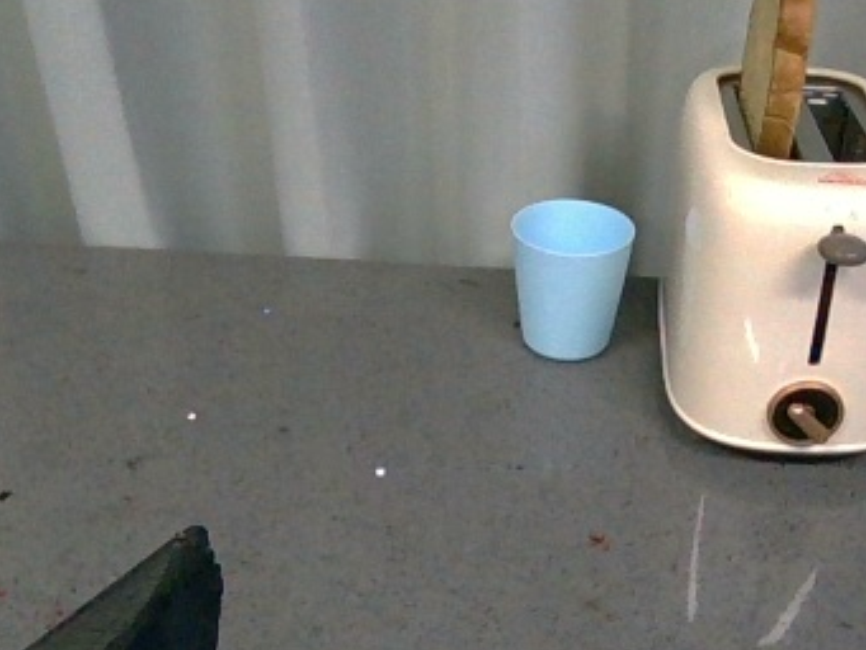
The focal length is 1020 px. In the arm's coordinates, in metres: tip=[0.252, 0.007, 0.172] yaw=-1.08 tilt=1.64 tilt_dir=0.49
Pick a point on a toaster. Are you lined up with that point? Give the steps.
Toaster: pixel (806, 260)
Where the gripper would land if lowered straight down: below the picture
Error right in the picture ≈ 0.126 m
Error up in the picture ≈ 0.386 m
Picture right, in the arm's axes = (cos(yaw), sin(yaw)) = (cos(-1.08), sin(-1.08)) = (0.471, -0.882)
Picture up, in the arm's axes = (-sin(yaw), cos(yaw)) = (0.882, 0.471)
Move = error right × picture right + error up × picture up = 0.126 × (0.471, -0.882) + 0.386 × (0.882, 0.471) = (0.400, 0.071) m
Target = tip + move = (0.252, 0.007) + (0.400, 0.071) = (0.652, 0.078) m
Length of the move = √(0.400² + 0.071²) = 0.406 m
Lined up (within 0.02 m)? 0.406 ≥ 0.02, so no
